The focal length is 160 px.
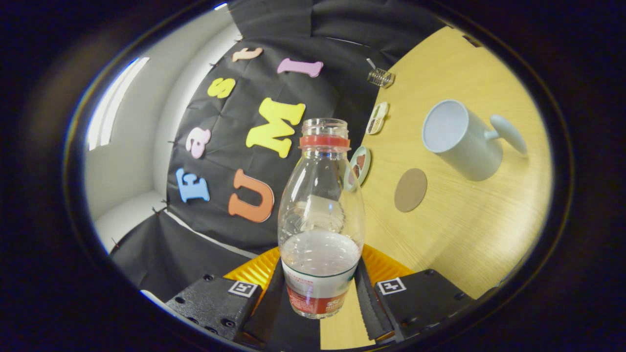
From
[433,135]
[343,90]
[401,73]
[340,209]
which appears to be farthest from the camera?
[343,90]

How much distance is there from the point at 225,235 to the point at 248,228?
21.4cm

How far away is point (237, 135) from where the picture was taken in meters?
0.881

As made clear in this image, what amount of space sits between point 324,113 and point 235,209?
2.866 feet

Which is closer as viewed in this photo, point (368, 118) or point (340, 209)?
point (340, 209)

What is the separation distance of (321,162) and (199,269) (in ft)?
3.652

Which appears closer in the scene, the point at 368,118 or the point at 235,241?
the point at 368,118

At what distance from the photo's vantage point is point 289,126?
844 mm

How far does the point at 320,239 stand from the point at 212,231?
1243mm

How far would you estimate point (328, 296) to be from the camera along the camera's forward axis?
92mm

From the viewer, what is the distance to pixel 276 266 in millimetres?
99

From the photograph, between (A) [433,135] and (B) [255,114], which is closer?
(A) [433,135]

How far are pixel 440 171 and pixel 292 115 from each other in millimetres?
826

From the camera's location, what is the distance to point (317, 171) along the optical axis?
8.9 cm

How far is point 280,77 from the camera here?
0.795 metres

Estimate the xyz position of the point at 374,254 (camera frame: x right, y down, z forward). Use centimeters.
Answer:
(4.5, 6.6, 10.9)

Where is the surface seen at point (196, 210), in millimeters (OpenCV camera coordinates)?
(-948, 253, 981)

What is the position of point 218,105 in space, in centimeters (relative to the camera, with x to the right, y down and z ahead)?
(-70.9, -63.3, 85.6)

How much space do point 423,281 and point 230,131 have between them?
3.689 ft

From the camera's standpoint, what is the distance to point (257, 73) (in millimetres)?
796

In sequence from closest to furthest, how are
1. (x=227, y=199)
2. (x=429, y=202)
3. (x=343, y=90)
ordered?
(x=429, y=202), (x=343, y=90), (x=227, y=199)

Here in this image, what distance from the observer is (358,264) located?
0.101 metres

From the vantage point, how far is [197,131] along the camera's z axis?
0.896m
